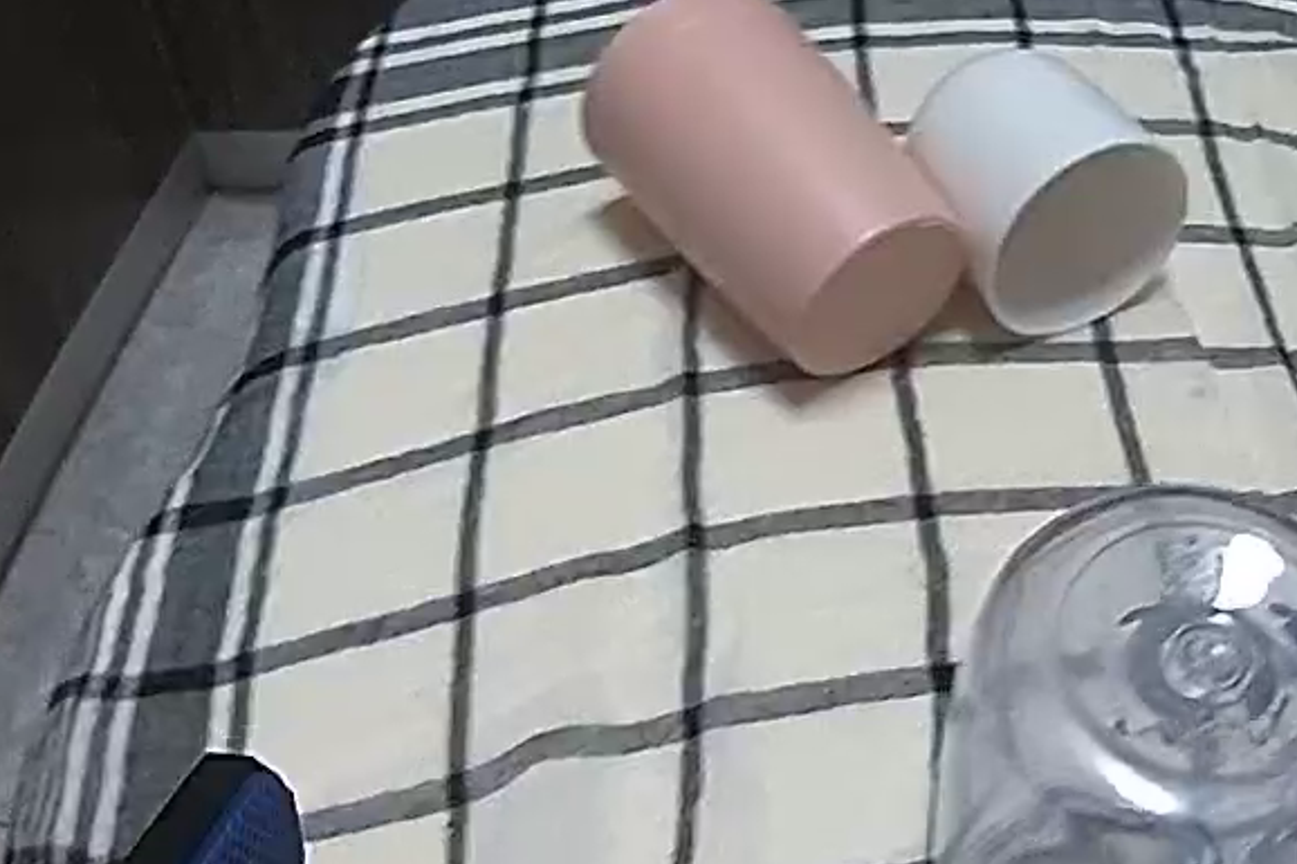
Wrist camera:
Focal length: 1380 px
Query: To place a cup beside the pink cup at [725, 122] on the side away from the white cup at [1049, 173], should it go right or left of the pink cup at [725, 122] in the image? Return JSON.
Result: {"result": "left"}
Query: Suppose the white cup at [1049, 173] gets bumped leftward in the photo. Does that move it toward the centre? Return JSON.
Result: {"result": "yes"}
